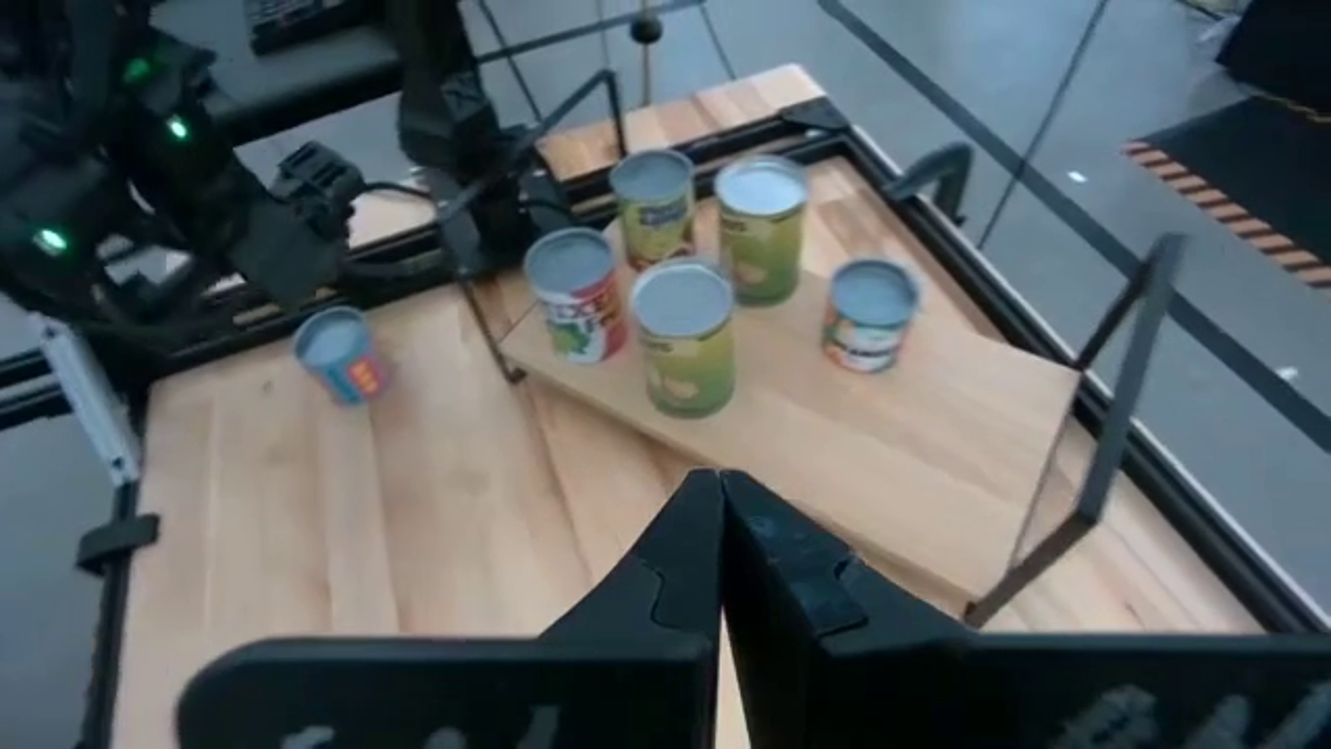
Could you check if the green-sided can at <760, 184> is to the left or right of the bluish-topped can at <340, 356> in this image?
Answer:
right
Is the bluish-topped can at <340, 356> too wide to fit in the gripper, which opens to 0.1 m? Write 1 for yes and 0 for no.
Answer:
0
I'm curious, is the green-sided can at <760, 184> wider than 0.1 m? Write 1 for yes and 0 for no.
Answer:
0
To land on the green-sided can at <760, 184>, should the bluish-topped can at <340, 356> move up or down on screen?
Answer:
up
